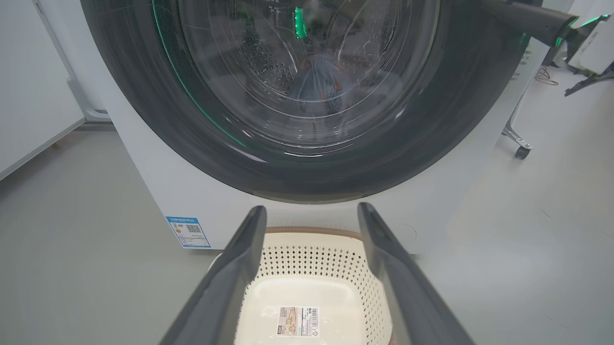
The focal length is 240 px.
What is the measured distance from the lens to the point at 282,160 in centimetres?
35.4

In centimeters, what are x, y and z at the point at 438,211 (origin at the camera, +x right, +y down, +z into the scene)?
(25.3, 5.2, 45.0)

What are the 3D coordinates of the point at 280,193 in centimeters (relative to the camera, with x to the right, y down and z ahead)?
(-4.3, 1.4, 37.5)

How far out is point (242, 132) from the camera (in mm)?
348

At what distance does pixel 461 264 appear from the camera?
567 mm

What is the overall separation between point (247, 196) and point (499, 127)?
41.7 centimetres

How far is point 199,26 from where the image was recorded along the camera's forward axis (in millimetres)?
283

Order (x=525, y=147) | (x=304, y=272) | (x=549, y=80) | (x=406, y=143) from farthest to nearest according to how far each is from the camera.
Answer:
(x=549, y=80), (x=525, y=147), (x=304, y=272), (x=406, y=143)

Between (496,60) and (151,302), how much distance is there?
27.17 inches

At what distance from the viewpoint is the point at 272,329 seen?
1.423 ft

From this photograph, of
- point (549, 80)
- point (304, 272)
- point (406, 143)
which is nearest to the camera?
point (406, 143)

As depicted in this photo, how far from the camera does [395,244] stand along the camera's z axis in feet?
0.267

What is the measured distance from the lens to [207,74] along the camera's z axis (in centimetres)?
31.3

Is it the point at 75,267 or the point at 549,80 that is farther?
the point at 549,80

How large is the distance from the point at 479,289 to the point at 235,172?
1.918ft

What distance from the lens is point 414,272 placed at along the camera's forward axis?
7.0 centimetres

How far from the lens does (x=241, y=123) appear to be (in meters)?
0.353

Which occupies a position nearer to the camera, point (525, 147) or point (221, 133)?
point (221, 133)

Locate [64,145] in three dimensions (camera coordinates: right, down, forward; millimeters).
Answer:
(-955, -153, 870)

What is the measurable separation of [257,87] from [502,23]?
0.303 m

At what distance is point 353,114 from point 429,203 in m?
0.229

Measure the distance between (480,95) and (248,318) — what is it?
20.32 inches

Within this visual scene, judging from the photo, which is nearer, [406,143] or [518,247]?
[406,143]
